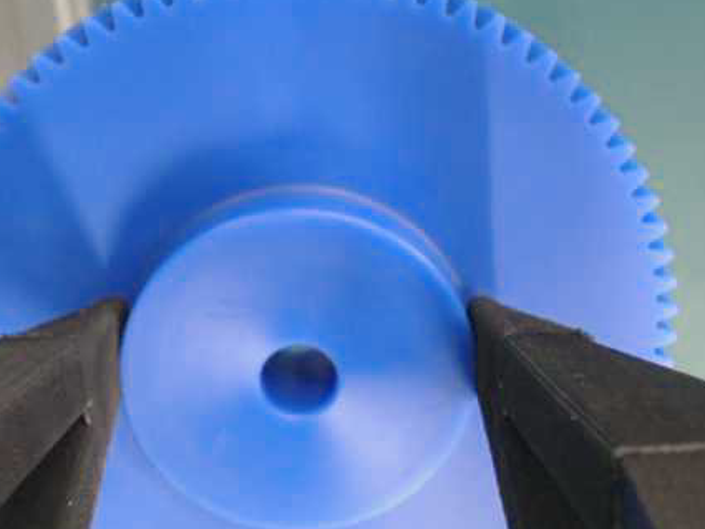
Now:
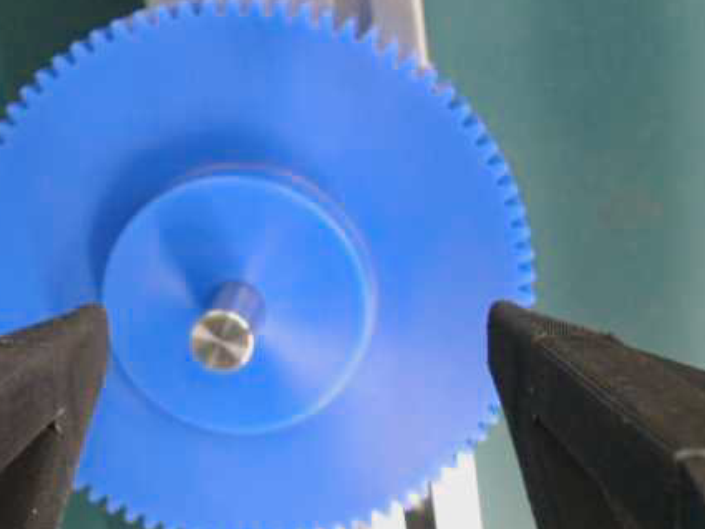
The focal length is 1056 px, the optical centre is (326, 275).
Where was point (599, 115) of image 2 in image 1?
out of view
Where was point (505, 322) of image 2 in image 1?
on the gripper
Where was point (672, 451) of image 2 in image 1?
on the gripper
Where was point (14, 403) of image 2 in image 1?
on the gripper
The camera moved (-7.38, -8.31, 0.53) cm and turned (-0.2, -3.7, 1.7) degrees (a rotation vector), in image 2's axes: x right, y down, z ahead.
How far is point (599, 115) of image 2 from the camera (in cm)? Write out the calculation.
In image 1: out of view, so can't triangulate
Estimated depth: about 26.0 cm
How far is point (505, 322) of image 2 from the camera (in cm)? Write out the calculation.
In image 1: it moves with the camera, so can't triangulate
Estimated depth: about 15.0 cm
